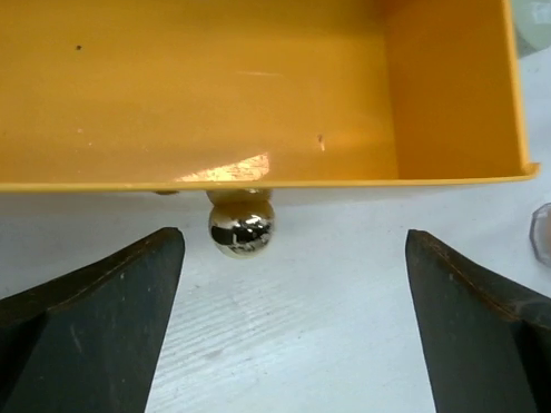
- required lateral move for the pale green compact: right
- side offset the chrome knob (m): left by 0.016
